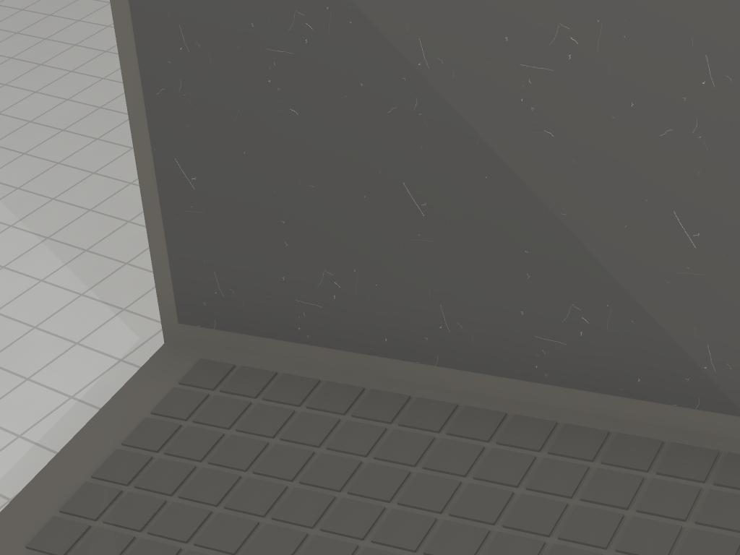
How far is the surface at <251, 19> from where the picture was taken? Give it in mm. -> about 548 millimetres
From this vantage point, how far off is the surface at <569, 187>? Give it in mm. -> about 513 millimetres
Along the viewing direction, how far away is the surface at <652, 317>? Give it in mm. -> about 517 millimetres
